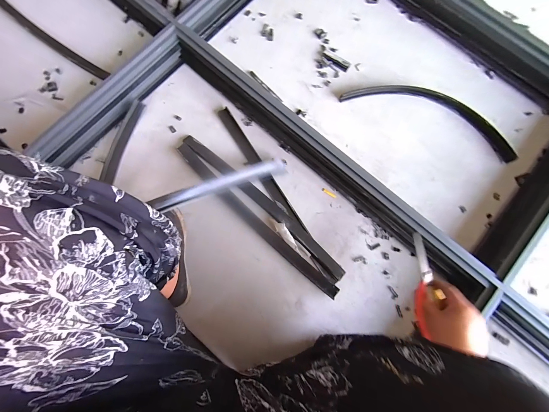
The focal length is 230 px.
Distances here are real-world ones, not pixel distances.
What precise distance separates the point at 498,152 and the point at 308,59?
59.3 cm

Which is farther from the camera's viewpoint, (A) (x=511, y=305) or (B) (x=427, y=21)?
(B) (x=427, y=21)

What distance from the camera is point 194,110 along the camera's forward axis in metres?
0.644

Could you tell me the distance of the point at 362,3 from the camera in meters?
0.720

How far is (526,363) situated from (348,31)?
98.2 cm

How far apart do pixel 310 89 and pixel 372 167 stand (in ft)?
0.940

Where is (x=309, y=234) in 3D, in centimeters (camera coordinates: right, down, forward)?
(8.7, 7.2, 58.2)

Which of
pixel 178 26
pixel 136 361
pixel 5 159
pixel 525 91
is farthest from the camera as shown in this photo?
pixel 525 91

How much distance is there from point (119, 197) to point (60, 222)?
0.314ft

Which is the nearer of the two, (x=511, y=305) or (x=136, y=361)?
(x=136, y=361)

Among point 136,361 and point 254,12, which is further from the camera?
point 254,12

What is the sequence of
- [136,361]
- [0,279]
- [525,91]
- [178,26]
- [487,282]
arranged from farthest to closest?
[525,91] → [178,26] → [487,282] → [136,361] → [0,279]

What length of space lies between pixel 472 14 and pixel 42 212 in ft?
3.525

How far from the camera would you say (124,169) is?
0.612m

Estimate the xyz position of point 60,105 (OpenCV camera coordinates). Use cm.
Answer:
(-59.6, -27.9, 64.5)

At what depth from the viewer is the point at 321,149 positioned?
0.594 meters

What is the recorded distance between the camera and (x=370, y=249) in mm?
590

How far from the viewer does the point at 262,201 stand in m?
0.599

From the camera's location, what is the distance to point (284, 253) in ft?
1.898

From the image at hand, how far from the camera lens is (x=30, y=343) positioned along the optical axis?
6.83 inches

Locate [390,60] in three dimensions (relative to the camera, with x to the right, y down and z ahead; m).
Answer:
(0.344, -0.433, 0.686)

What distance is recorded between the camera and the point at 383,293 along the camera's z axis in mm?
574

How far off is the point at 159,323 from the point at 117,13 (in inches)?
34.82
